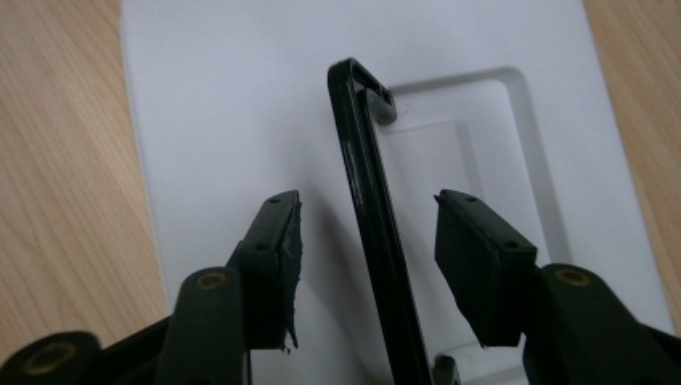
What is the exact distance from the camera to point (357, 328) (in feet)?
0.443

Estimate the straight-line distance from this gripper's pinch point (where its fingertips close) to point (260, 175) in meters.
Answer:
0.050

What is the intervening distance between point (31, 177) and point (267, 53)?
0.343 ft

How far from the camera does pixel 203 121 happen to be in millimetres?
139

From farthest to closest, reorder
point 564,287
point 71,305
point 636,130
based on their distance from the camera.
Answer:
point 636,130 → point 71,305 → point 564,287

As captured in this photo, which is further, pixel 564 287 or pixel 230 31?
pixel 230 31

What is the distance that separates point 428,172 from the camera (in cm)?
14.0

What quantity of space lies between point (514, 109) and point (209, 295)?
137 mm

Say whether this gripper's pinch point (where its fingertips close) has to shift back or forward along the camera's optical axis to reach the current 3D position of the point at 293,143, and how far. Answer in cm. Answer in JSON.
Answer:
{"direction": "forward", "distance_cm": 2.8}

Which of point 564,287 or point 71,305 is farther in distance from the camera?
point 71,305

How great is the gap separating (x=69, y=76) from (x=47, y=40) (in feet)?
0.056

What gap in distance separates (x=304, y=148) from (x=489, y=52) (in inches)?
3.32

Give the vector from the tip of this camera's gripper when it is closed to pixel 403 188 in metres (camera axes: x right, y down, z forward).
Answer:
(0.016, -0.008, 0.021)

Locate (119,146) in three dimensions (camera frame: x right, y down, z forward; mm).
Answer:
(-88, -18, 139)

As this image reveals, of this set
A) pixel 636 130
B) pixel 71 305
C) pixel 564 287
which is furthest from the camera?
pixel 636 130

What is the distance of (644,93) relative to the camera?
0.160 metres

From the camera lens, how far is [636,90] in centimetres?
16.0

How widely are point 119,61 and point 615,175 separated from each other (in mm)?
207

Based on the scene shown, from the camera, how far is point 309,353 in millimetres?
133

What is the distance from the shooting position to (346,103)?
84mm

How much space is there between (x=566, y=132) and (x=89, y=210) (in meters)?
0.193

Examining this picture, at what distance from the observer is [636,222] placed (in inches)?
5.48

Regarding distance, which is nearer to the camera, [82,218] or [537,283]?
[537,283]

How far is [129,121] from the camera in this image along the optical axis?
141 millimetres

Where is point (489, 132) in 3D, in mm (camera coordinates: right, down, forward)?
(61, -25, 144)

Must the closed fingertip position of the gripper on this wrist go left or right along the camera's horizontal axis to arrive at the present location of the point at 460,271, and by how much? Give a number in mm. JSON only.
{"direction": "right", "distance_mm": 20}

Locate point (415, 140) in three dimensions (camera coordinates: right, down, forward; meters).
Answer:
(0.030, -0.021, 0.141)
